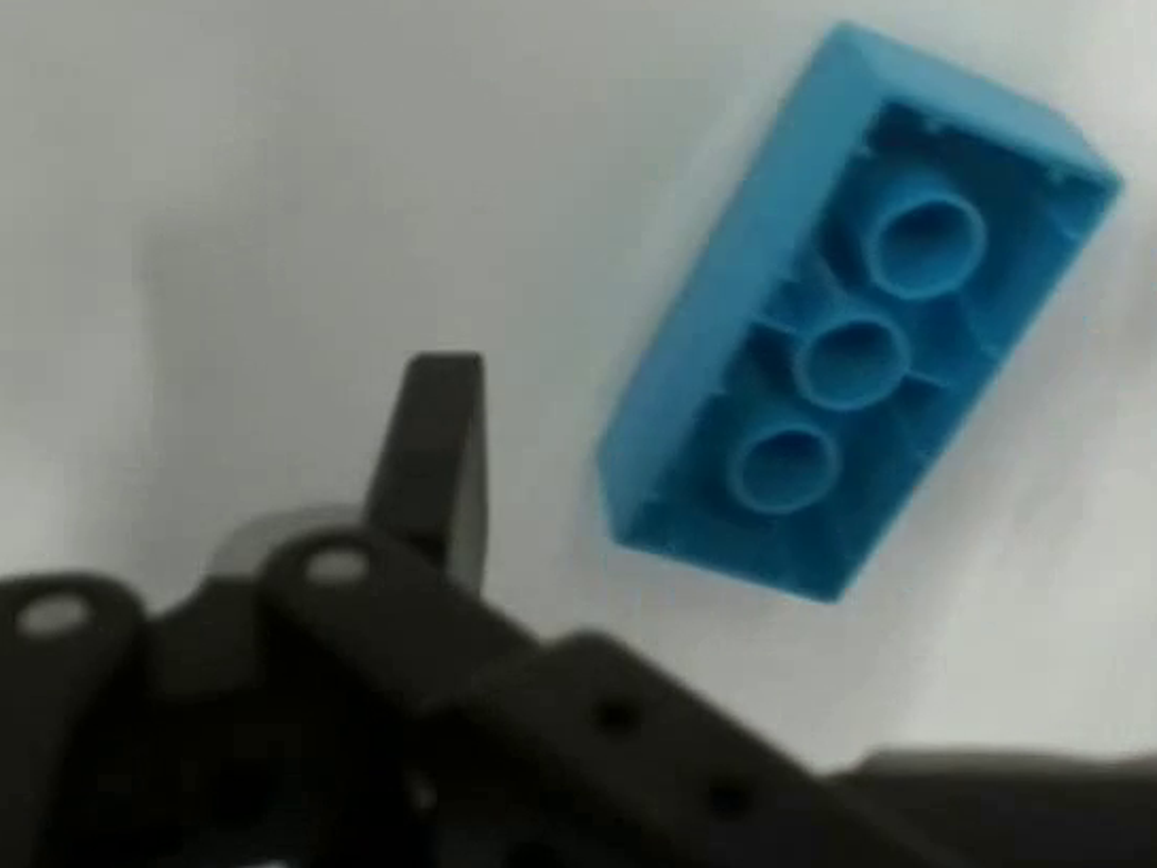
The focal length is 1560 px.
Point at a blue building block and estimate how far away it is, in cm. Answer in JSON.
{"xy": [922, 198], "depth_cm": 18.1}
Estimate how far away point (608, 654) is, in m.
0.10
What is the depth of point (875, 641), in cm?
24.1
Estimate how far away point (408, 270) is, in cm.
19.5
